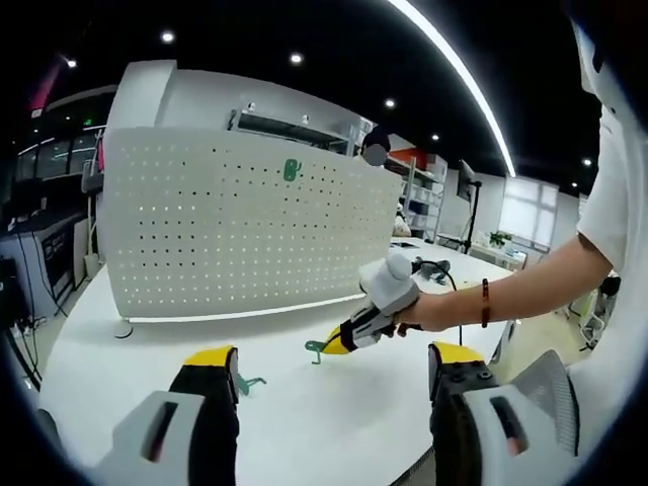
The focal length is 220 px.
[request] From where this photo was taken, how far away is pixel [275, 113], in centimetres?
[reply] 250.1 centimetres.
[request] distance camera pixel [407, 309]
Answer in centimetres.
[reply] 27.9 centimetres.
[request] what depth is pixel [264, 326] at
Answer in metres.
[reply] 0.412 metres.
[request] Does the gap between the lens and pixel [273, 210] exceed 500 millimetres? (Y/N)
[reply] N.
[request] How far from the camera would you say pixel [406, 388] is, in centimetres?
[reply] 28.8 centimetres.
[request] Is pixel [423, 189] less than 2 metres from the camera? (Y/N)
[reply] N.
